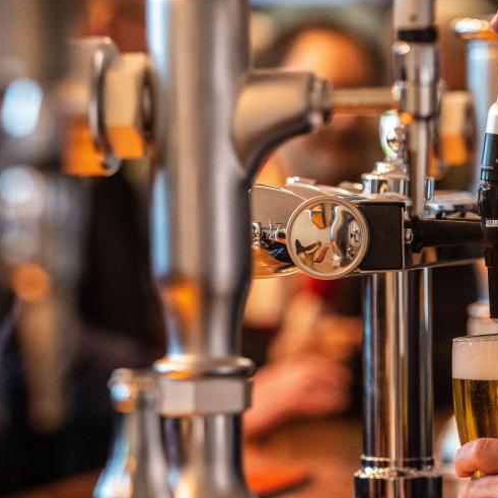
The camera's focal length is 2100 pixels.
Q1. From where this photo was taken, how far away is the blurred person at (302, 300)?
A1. 393 centimeters from the camera.

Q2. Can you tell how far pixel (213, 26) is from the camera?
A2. 146 centimeters from the camera.

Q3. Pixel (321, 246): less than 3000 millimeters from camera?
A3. yes

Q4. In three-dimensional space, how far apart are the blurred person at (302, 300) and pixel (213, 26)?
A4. Roughly 249 centimeters.

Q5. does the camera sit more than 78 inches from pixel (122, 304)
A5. yes

